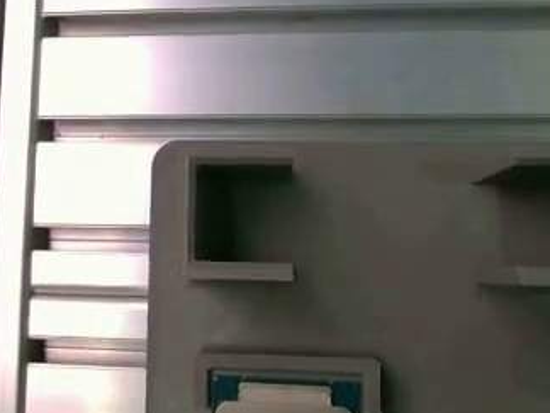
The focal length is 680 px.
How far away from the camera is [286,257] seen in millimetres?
230

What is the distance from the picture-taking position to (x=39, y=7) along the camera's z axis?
0.764 feet

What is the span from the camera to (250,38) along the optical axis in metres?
0.236

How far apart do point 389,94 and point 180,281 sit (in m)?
0.097

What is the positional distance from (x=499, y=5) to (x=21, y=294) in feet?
0.644

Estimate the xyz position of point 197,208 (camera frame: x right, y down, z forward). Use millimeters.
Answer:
(-25, 0, 218)

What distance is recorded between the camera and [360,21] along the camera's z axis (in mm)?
242

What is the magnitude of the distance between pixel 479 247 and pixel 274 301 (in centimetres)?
7.2

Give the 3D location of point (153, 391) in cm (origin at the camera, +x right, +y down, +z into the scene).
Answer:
(-4.1, 6.2, 22.2)

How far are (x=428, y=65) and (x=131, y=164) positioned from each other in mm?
110

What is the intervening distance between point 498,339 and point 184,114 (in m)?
0.131

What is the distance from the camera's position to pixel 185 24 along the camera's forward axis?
0.782 ft

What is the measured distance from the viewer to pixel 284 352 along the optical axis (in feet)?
0.749

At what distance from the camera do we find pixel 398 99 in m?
0.240

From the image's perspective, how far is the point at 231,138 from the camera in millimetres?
236

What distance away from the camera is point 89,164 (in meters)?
0.233

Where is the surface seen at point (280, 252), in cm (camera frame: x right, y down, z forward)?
(0.1, 1.5, 23.0)
